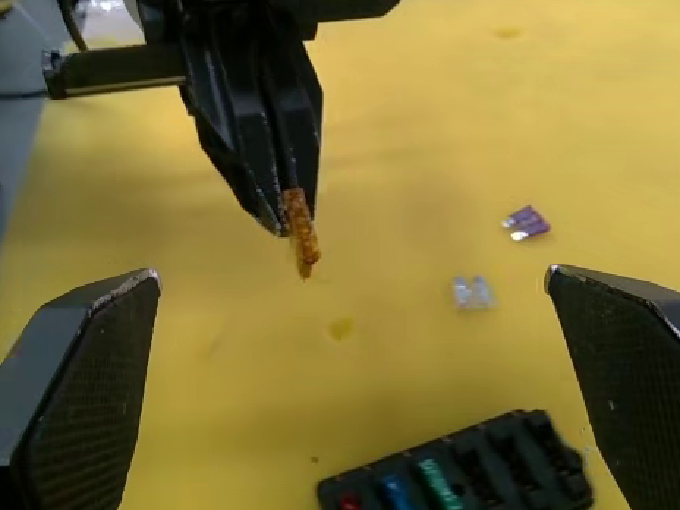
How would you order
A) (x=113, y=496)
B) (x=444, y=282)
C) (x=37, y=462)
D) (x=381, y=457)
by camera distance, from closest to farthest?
(x=37, y=462) → (x=113, y=496) → (x=381, y=457) → (x=444, y=282)

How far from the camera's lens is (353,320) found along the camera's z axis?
278 mm

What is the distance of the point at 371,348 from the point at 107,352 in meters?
0.200

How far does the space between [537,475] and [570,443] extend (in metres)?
0.044

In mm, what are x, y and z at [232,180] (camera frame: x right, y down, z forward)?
(-28, -19, 149)

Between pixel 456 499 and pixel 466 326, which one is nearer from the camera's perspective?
pixel 456 499

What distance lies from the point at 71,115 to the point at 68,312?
1.184ft

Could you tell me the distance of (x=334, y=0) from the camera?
0.176 metres

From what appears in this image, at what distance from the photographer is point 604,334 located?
0.292ft

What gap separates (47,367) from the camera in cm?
6.3

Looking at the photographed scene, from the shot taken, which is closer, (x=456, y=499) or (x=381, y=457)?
(x=456, y=499)

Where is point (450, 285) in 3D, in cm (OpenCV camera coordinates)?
(5.4, 1.5, 29.0)

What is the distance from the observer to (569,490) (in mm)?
203

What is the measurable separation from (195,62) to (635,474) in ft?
0.461

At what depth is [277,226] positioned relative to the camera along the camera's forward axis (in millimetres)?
137

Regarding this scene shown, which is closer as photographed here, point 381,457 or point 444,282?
point 381,457

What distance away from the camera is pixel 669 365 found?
7.3cm

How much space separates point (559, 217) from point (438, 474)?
17.3cm

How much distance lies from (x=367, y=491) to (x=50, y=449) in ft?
0.549

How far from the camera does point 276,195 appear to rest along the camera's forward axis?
0.138m

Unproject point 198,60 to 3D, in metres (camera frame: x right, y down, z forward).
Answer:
(-0.040, -0.055, 0.160)

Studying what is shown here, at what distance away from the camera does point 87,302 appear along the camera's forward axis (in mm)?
74

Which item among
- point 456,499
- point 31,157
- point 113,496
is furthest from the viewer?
point 31,157
